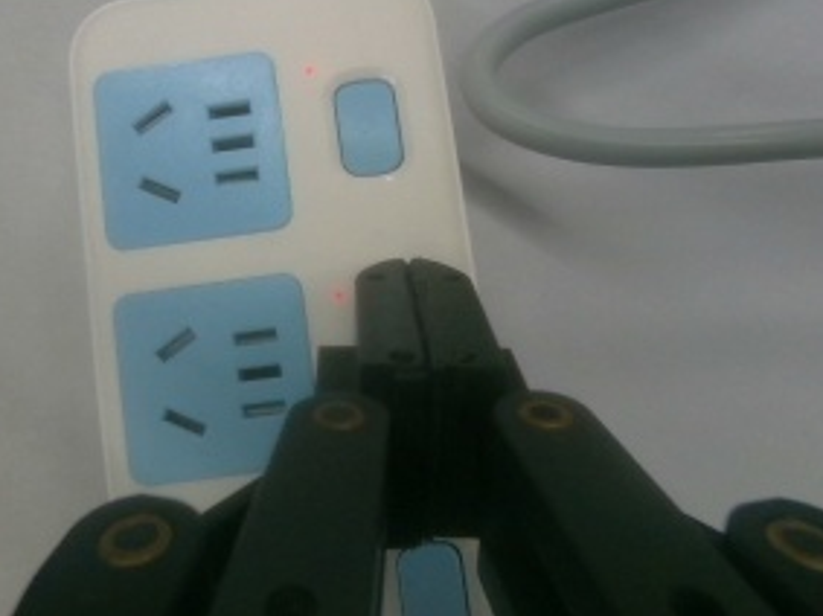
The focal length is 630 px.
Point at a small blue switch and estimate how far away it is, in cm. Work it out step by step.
Pixel: (367, 111)
Endpoints: (361, 83), (375, 175)
Span in the image = √((375 − 361)² + (175 − 83)²) = 93 px
Real span ≈ 1.8 cm
Distance from the camera = focal length × real span ÷ span in the image = 630 × 1.8 ÷ 93 = 12.2 cm
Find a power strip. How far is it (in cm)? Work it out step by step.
Pixel: (269, 167)
Endpoints: (88, 259), (464, 217)
Span in the image = √((464 − 88)² + (259 − 217)²) = 378 px
Real span ≈ 6.8 cm
Distance from the camera = focal length × real span ÷ span in the image = 630 × 6.8 ÷ 378 = 11.3 cm
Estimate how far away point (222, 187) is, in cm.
11.5
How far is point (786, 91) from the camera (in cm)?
14.5
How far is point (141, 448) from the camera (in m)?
0.110
